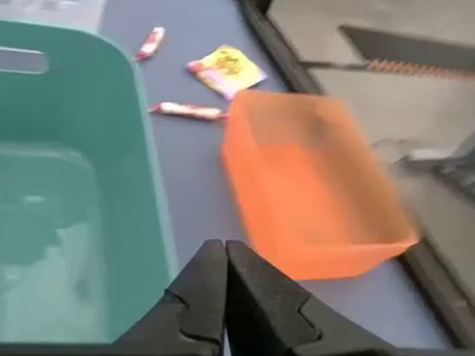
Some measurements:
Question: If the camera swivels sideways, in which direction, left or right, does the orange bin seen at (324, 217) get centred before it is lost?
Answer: right

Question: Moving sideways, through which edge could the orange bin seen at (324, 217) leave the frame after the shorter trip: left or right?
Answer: right

